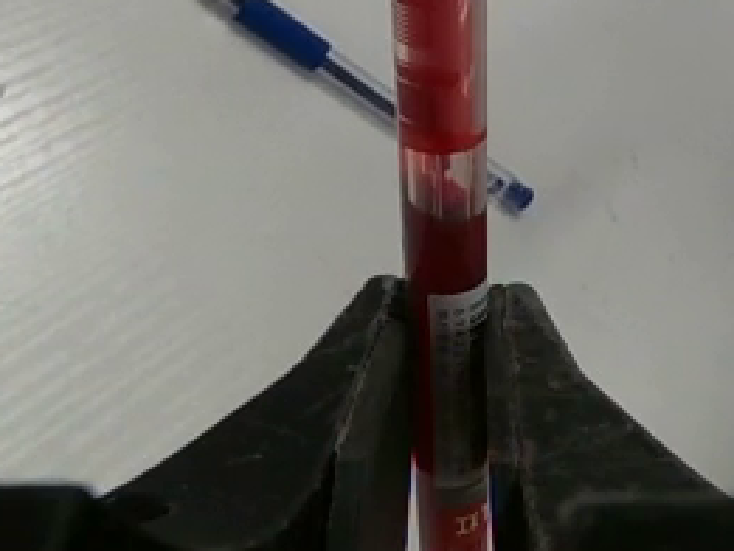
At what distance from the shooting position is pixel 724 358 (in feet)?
1.298

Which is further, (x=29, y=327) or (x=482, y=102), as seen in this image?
(x=29, y=327)

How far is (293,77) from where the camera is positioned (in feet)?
1.100

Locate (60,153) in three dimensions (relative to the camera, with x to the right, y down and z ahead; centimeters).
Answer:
(-7.7, -3.2, 28.7)

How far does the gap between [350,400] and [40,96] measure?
0.212 metres

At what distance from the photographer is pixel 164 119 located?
0.307 m

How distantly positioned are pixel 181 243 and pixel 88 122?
0.130ft

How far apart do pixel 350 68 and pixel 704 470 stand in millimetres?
179

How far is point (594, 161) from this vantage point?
39.7 centimetres

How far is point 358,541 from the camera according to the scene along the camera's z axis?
9.1cm

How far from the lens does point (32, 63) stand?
0.957ft

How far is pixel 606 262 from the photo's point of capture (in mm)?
379

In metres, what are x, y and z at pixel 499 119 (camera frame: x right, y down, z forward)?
(0.046, -0.054, 0.378)

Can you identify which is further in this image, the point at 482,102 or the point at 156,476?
the point at 482,102

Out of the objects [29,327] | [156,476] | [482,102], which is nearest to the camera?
[156,476]

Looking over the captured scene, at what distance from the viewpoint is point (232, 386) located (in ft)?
0.948

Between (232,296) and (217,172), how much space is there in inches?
1.42

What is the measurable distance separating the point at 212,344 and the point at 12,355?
4.9cm

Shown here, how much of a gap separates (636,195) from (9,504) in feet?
1.253

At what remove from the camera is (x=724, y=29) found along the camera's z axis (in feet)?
1.566

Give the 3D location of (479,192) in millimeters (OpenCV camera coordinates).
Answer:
(13, -9, 121)

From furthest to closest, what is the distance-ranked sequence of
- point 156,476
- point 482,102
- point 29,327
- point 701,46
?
point 701,46, point 29,327, point 482,102, point 156,476
